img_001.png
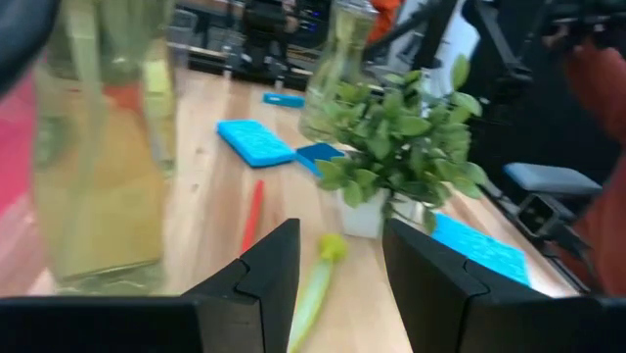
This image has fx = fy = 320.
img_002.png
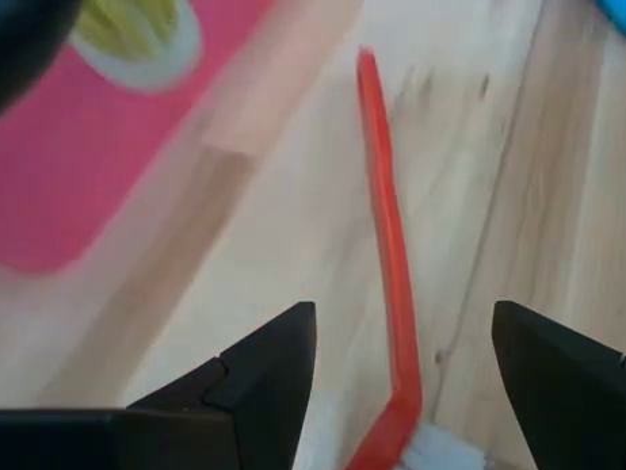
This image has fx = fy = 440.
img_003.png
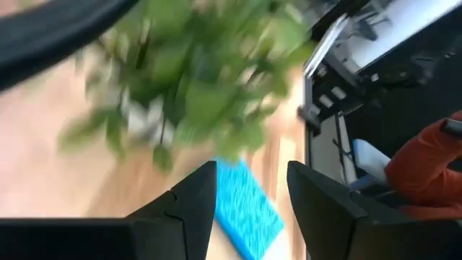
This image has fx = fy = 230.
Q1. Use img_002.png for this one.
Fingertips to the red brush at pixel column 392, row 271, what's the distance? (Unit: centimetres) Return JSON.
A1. {"estimate_cm": 5.1}

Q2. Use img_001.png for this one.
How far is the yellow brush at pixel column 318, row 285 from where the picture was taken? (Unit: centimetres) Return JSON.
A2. {"estimate_cm": 25.5}

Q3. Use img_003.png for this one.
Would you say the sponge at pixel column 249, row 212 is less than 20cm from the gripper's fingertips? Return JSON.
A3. {"estimate": true}

